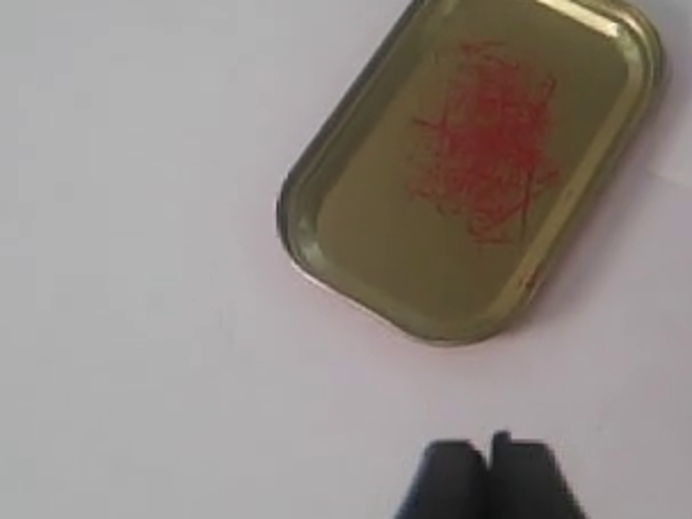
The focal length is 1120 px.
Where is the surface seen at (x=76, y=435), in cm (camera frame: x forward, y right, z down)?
(33.2, -7.5, 4.9)

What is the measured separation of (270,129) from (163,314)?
6.9cm

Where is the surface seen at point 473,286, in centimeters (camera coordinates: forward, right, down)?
(33.5, 3.8, 0.8)

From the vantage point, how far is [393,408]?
0.324 m

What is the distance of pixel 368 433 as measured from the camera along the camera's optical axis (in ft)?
1.059

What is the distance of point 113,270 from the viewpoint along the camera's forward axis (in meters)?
0.351

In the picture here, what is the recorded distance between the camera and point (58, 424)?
334mm

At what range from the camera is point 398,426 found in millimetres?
322

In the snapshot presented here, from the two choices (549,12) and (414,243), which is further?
(549,12)

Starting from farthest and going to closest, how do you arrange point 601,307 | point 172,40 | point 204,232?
point 172,40 > point 204,232 > point 601,307

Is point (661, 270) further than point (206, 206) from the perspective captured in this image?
No

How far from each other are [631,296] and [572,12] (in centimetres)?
10.2

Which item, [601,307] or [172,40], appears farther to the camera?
[172,40]

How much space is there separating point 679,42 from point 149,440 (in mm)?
208

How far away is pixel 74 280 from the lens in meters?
0.351

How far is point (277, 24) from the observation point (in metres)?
0.381

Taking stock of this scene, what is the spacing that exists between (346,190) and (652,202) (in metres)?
0.095

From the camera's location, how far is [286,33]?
379mm

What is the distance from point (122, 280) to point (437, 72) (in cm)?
11.9

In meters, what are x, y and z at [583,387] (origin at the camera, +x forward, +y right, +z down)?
(0.321, 0.068, 0.037)

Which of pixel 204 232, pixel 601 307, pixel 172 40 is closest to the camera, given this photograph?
pixel 601 307

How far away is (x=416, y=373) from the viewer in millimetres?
328

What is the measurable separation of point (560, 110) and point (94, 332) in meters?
0.158
